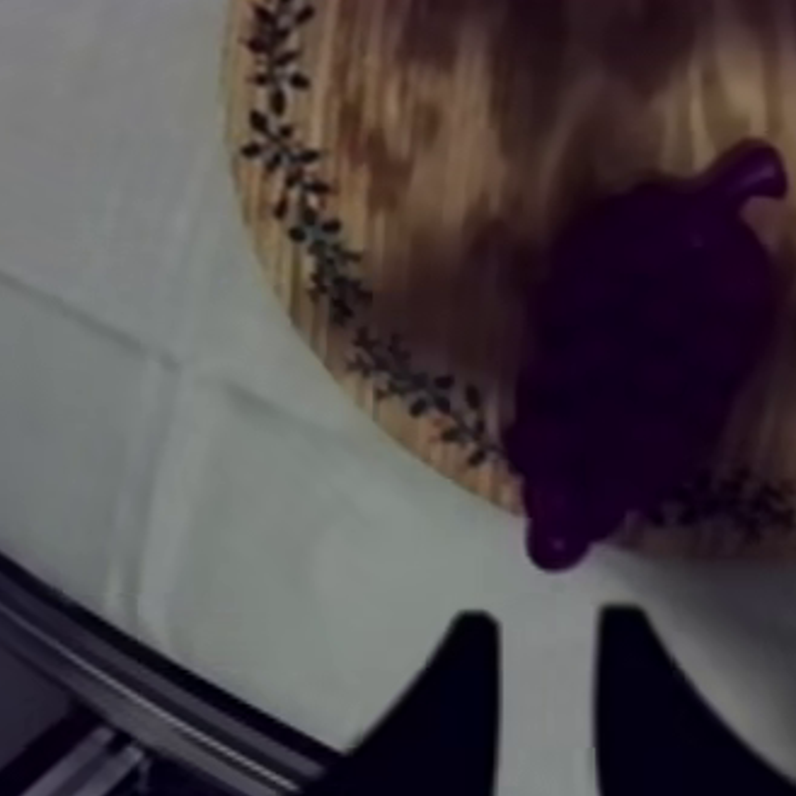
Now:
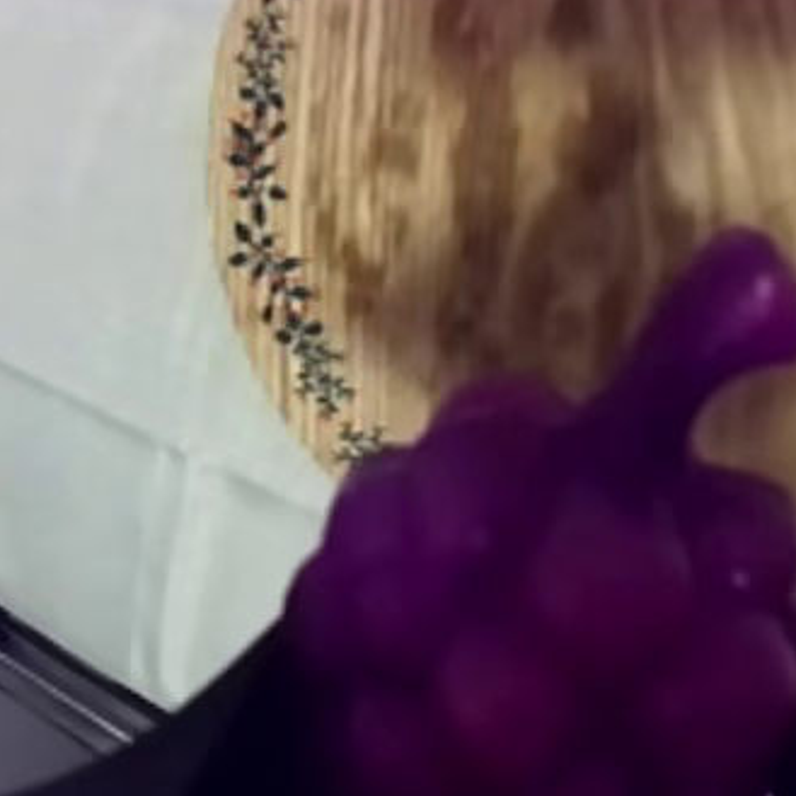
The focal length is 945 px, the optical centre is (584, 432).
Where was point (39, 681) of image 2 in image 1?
[5, 611]
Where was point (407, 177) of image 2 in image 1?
[442, 70]
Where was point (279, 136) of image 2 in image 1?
[305, 22]
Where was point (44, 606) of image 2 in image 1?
[14, 529]
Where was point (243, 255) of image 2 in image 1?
[257, 146]
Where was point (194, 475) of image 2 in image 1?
[187, 386]
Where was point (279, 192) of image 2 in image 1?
[301, 80]
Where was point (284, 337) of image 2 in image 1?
[297, 235]
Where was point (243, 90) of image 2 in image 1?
out of view
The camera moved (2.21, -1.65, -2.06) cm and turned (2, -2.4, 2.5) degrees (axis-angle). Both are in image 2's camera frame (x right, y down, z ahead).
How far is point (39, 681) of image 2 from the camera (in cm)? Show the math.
In image 1: (5, 611)
Lens distortion: too large to triangulate
Depth ≈ 41.4 cm
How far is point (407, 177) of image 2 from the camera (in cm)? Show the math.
In image 1: (442, 70)
Lens distortion: too large to triangulate
Depth ≈ 30.4 cm
